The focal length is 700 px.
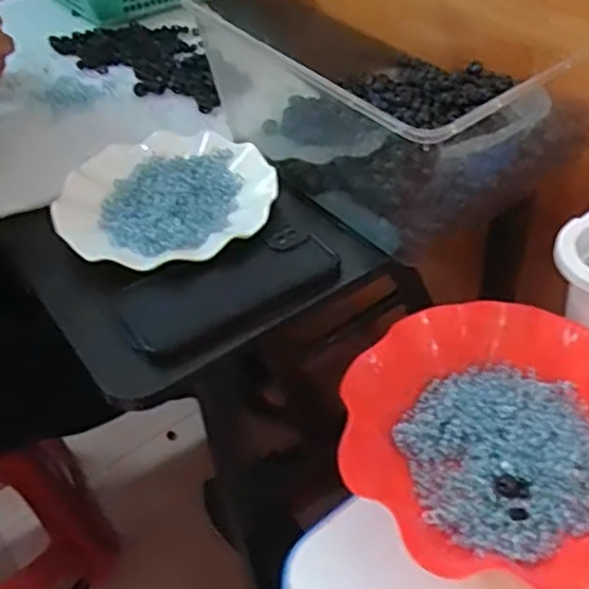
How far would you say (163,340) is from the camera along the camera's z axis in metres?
0.499

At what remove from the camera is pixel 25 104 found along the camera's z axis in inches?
29.09

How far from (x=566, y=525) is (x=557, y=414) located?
0.085 m

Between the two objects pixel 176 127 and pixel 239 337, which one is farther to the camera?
pixel 176 127

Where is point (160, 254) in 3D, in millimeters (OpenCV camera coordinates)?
(-105, -32, 557)

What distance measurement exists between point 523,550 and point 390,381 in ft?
0.509

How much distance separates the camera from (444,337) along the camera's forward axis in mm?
574

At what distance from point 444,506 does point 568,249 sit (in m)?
0.215

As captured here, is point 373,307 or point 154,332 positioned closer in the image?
point 154,332

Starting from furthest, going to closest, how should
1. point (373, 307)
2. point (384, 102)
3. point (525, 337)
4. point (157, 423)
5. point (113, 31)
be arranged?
point (157, 423)
point (113, 31)
point (373, 307)
point (384, 102)
point (525, 337)

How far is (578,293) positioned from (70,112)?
53.1 cm

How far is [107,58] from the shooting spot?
2.649 ft

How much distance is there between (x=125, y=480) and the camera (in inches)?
54.40

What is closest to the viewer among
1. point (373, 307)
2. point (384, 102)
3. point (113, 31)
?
point (384, 102)

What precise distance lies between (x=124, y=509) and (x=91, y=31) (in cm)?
90.2

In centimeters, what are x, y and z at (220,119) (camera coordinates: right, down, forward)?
(-7.6, -18.1, 71.9)

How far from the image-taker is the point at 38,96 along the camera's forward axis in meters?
0.752

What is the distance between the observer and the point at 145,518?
139.5 centimetres

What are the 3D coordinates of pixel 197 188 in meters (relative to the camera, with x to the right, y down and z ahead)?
(-0.085, -0.094, 0.620)

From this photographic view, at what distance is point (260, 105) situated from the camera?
2.279 feet

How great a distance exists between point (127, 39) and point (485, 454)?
63.7 centimetres

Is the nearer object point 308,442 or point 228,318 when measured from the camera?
point 228,318

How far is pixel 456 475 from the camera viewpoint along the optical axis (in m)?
0.521
